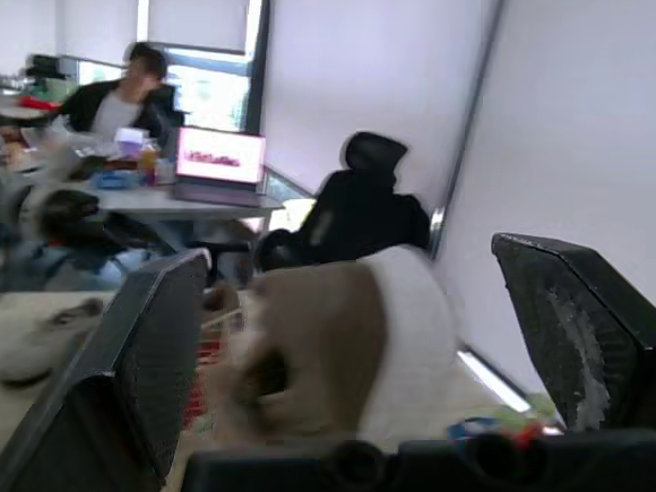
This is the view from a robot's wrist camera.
**Length of the straight line joining the surface at (566, 355) and the surface at (545, 320), in cm? Just the number.**
0.8

**Distance, the surface at (138, 320) to the surface at (485, 58), in cm? Just the number.**
120.3

**Of the surface at (485, 58) and the surface at (566, 355), which lies nearer to the camera?**
surface at (566, 355)

**is the surface at (545, 320) closer than 6 centimetres to the camera**
No.

**So how far away from us is the surface at (138, 320) in this picture, in cm? Just the number.**
6.9

**From the camera, how far is the surface at (86, 423), in cm? Just the number.**
6.0

**How far away from the viewer does the surface at (164, 331) sit, in cm? Just the number.**
7.7

